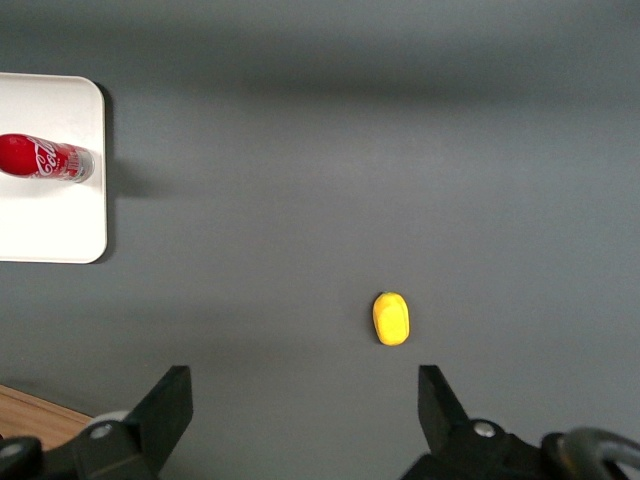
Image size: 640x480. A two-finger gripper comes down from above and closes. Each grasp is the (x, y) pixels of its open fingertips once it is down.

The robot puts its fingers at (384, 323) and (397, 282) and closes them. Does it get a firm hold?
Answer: No

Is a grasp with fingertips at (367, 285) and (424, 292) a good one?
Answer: No

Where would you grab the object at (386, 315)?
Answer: [[365, 318], [411, 313]]

